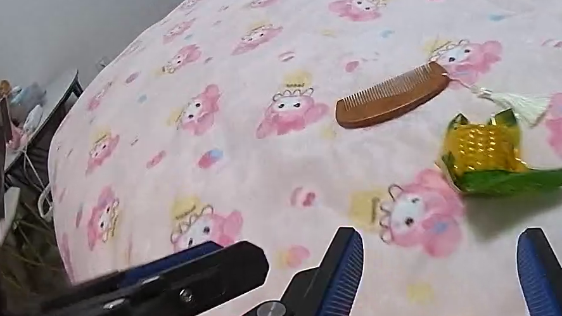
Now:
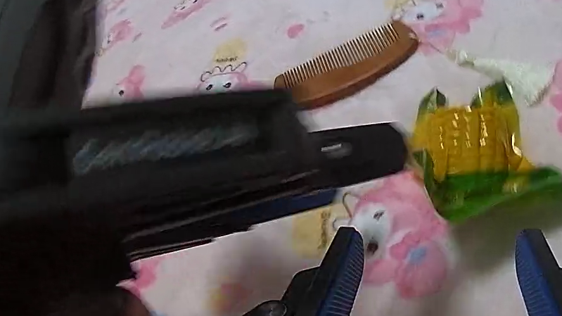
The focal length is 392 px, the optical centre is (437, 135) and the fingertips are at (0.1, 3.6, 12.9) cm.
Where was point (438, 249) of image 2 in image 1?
[455, 223]
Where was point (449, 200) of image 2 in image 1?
[465, 188]
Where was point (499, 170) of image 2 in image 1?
[502, 169]
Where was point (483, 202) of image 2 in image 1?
[489, 190]
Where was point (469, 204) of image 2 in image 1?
[478, 191]
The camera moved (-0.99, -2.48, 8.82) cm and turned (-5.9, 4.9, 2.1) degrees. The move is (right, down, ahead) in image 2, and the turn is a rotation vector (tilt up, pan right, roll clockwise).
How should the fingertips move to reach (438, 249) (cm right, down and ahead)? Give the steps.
Match in image 1: (455, 223)
Lens distortion: small
With the camera's turn undone = (455, 223) rotated by (5.9, -4.9, -2.1) degrees = (424, 181)
Parallax in y = 181 - 249 = -68 px
Pixels from centre = 181 - 135 = 46 px
Depth = (focal length * move down - pixels from centre * move ahead) / parallax = (392 * (-2.48) - 46 * 8.82) / (-68) = (-972.16 - 405.72) / (-68) = -1377.88 / (-68) = 20.3 cm
Right of the camera ≈ 0.0 cm
Down from the camera ≈ 6.1 cm
Offset = (right, down, depth) - fingertips = (0.0, 6.1, 20.3) - (0.1, 3.6, 12.9) = (-0.1, 2.5, 7.4) cm
Between the fingers? no
